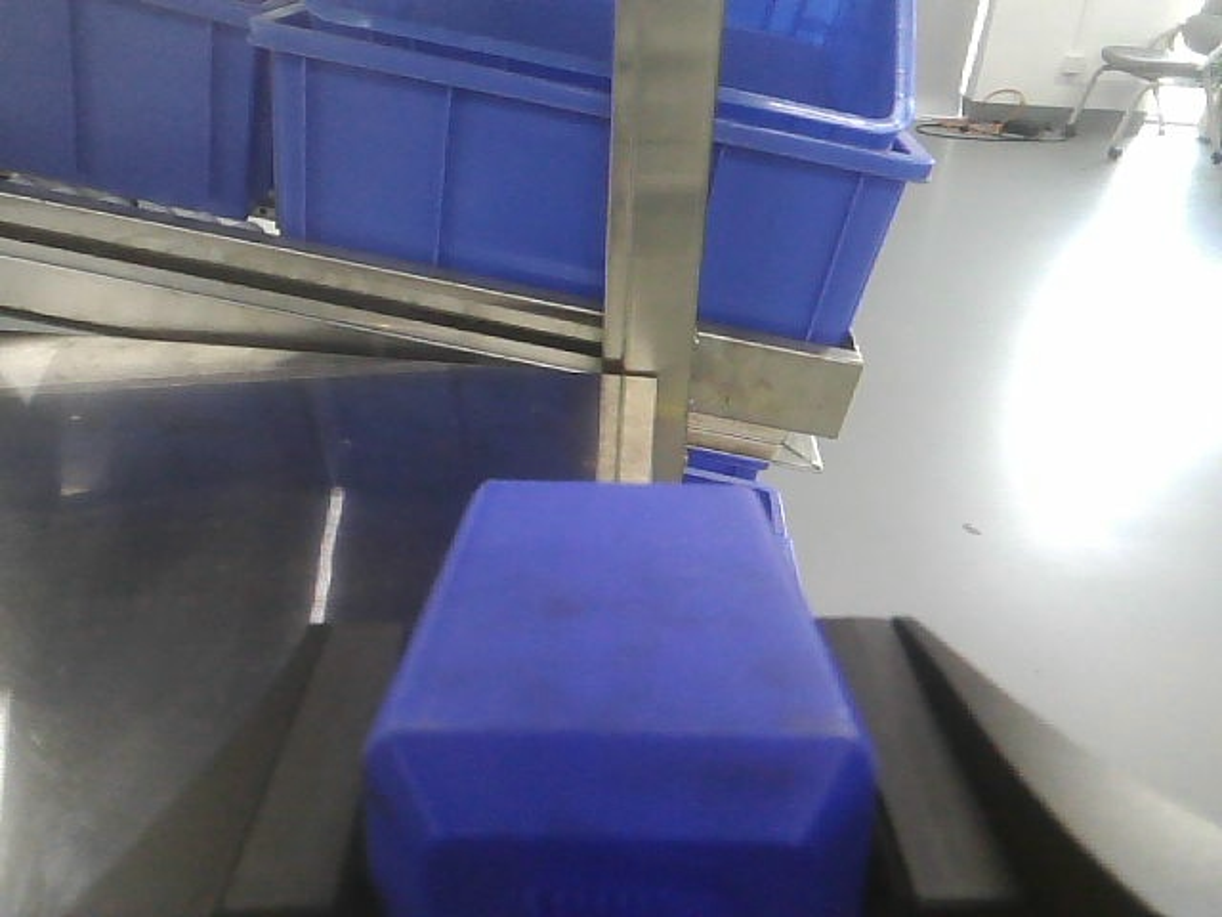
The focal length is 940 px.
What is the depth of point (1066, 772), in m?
0.078
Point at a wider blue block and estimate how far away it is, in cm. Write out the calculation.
Position in the image: (617, 730)
Endpoints: (388, 700), (846, 700)
Size in the image = 846 - 388 = 458 px
True size ≈ 3.7 cm
Depth = focal length · true size / size in the image = 940 · 3.7 / 458 = 7.6 cm
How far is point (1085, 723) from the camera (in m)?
1.314
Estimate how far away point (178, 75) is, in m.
0.706
